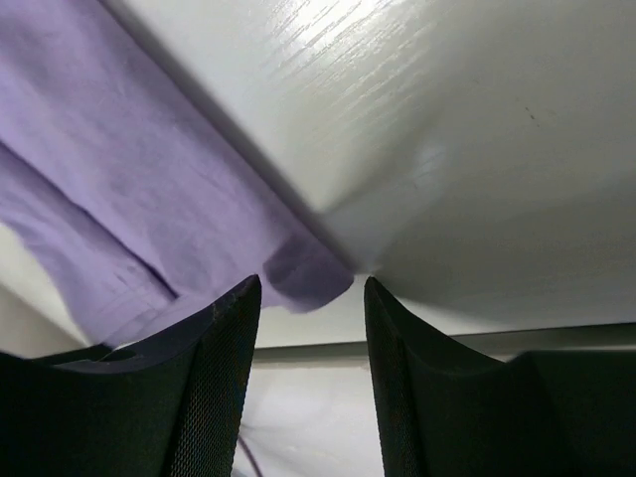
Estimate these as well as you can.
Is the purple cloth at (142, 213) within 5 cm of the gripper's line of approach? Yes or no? No
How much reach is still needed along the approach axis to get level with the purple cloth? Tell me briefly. 2.9 cm more.
